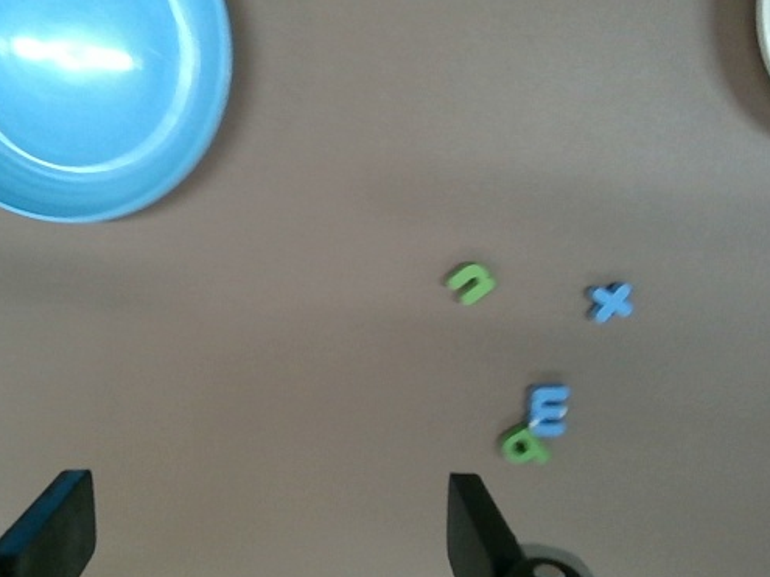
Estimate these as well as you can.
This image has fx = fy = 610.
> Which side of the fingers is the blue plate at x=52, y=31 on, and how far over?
left 14.2 centimeters
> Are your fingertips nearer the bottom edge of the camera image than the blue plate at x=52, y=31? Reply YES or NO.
YES
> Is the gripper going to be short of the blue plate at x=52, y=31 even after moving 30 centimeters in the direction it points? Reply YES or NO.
NO
